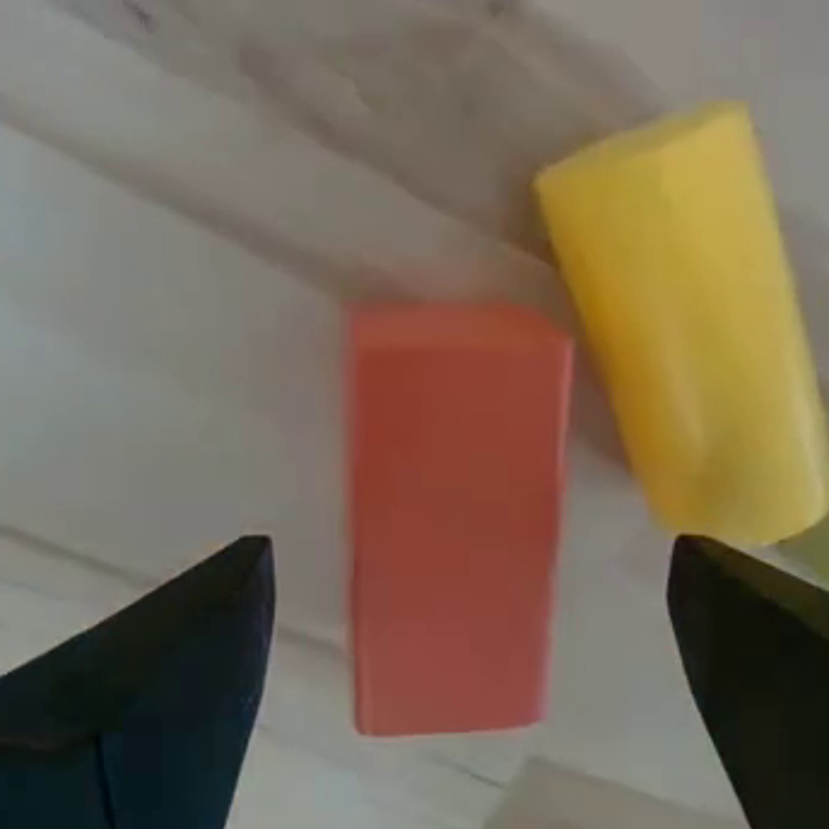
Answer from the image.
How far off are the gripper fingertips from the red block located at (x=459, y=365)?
Something like 30 mm.
